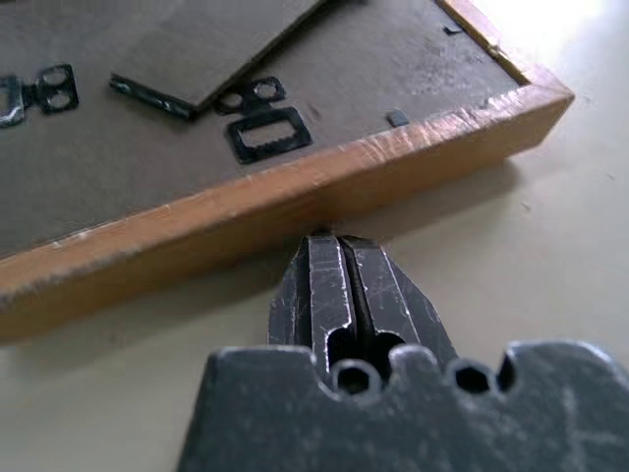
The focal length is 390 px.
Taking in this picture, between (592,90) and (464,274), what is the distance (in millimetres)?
107

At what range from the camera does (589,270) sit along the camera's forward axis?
11.1 cm

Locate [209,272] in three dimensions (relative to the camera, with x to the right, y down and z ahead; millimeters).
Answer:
(-28, 11, 110)

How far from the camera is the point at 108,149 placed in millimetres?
106

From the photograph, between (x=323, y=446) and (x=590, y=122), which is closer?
(x=323, y=446)

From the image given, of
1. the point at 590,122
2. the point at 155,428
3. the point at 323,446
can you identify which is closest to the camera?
the point at 323,446

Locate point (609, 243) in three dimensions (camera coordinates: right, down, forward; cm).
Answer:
(9.1, 0.2, 11.6)

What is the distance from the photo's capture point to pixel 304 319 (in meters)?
0.067

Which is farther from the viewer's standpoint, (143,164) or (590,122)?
(590,122)

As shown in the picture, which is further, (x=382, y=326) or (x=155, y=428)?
(x=155, y=428)

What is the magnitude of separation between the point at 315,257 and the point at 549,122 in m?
0.093

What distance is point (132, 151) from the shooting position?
105 mm

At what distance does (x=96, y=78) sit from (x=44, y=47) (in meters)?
0.029

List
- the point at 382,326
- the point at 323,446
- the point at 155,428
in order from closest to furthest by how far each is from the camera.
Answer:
the point at 323,446, the point at 382,326, the point at 155,428

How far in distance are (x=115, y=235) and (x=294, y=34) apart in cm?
9.3

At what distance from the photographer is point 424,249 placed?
115 millimetres

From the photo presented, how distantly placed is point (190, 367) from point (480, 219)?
0.310 feet

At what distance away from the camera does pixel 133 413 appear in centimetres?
9.3

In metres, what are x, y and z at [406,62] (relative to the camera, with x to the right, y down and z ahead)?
(0.032, -0.058, 0.128)

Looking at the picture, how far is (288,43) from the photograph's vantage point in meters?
0.133

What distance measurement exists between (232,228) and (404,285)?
0.145 feet

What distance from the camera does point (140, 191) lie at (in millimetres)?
96

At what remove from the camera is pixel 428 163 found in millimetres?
110
